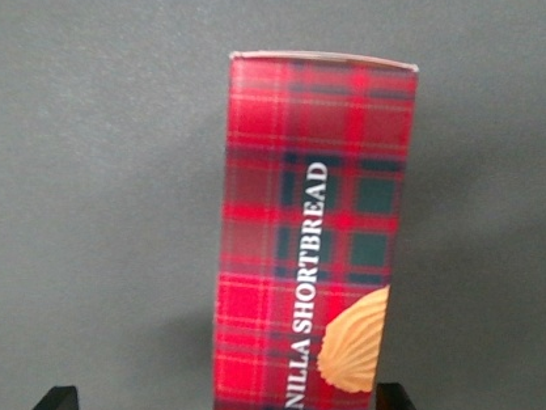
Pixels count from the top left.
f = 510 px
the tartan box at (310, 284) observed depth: 0.119 m
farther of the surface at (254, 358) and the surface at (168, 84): the surface at (168, 84)
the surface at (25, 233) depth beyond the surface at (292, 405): 0.096 m
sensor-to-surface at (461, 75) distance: 0.204 m
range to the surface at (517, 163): 0.209 m
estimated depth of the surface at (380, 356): 0.225 m
